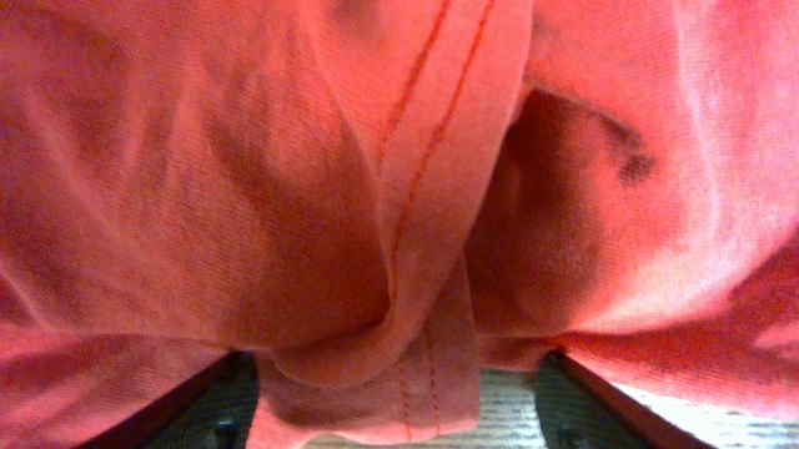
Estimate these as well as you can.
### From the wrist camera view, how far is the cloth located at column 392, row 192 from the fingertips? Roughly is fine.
roughly 2 in

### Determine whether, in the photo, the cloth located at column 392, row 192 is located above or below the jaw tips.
above

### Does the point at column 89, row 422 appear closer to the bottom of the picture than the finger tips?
yes

